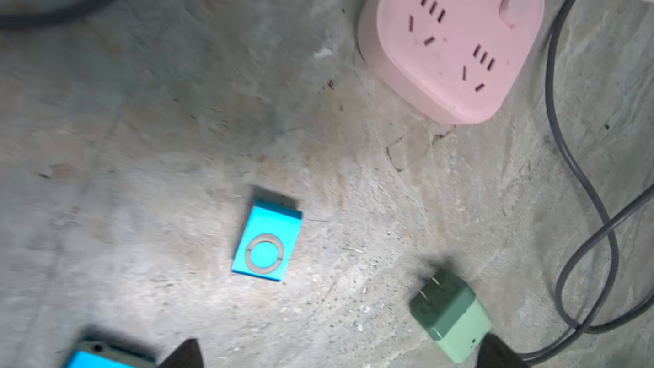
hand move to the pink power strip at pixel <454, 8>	6.2 centimeters to the right; 8.7 centimeters up; 12.5 centimeters forward
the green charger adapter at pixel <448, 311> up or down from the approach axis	down
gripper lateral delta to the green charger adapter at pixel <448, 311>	7.2 centimeters to the right
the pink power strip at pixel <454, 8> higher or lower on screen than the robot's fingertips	higher
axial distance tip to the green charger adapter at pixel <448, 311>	8.0 centimeters
